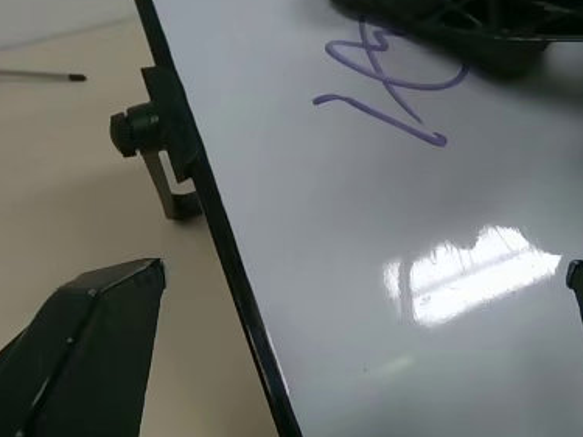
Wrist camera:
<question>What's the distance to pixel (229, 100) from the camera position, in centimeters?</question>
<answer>Estimated at 18.0 centimeters.</answer>
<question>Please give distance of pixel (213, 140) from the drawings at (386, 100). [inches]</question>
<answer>Looks like 2.1 inches.</answer>
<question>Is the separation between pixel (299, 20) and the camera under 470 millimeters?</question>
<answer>Yes.</answer>
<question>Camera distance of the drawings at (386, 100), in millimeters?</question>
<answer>I'd say 183 millimeters.</answer>
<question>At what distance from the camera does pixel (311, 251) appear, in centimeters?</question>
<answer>About 16.6 centimeters.</answer>
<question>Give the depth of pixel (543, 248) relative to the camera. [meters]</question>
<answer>Approximately 0.169 meters.</answer>
